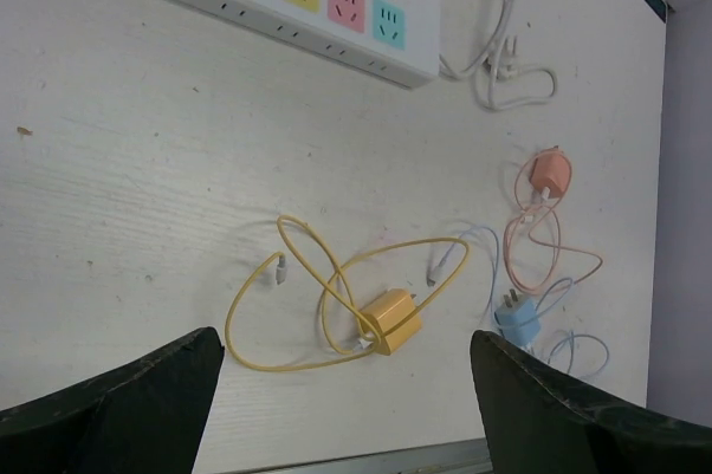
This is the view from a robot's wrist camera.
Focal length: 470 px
Prompt: how far ahead along the gripper direction is the white power strip
A: 61 centimetres B: 120 centimetres C: 31 centimetres
Response: C

Prompt: Is the separation between the yellow plug near (394, 306) and the tool tip below 17 centimetres?
A: No B: Yes
Response: A

Prompt: Operator check: the white power strip left or right of TCP?
A: left B: right
Response: B

